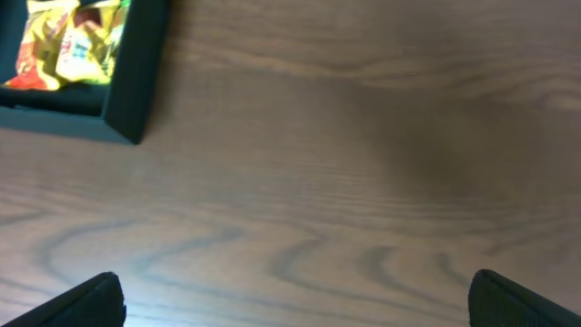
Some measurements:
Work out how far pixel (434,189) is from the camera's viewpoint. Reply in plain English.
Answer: Around 388 millimetres.
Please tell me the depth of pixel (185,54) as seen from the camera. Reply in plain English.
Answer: 408 millimetres or so.
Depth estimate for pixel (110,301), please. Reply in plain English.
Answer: Maybe 91 millimetres.
